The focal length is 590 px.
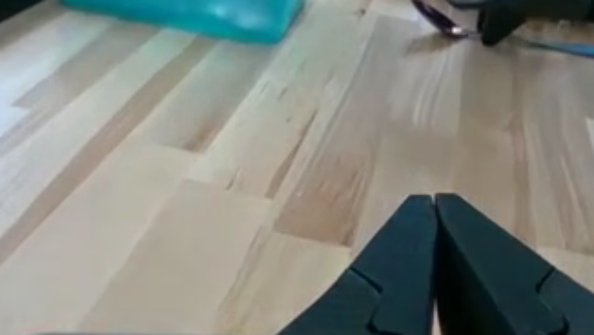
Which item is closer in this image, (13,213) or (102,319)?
(102,319)

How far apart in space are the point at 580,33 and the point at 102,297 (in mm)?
460

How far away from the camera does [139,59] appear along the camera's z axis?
0.41 m

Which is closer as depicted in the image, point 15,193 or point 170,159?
point 15,193

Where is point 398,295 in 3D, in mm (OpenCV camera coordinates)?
(12, 15, 68)

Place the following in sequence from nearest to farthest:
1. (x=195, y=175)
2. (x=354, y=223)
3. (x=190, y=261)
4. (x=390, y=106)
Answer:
(x=190, y=261), (x=354, y=223), (x=195, y=175), (x=390, y=106)

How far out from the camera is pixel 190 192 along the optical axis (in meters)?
0.30

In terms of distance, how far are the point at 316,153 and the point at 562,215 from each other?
5.48 inches

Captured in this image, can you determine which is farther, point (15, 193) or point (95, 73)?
point (95, 73)

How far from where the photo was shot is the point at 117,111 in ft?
1.17

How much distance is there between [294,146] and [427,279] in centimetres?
27.1

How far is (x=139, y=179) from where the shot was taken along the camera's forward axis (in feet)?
1.01

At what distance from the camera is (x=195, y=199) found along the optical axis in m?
0.30

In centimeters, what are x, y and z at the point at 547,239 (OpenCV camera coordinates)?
(12.7, 3.7, 28.8)

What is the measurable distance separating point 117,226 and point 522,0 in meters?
0.27

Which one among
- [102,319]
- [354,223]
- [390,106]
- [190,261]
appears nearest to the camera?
[102,319]

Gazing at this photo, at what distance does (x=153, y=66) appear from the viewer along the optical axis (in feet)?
1.32

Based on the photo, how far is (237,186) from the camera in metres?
0.31

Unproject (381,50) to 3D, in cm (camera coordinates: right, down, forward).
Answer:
(6.6, -9.1, 45.1)

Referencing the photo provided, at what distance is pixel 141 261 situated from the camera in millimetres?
266

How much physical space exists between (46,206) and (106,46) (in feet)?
0.54

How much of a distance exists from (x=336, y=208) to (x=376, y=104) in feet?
0.36

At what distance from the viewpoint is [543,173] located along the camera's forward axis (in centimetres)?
33.3
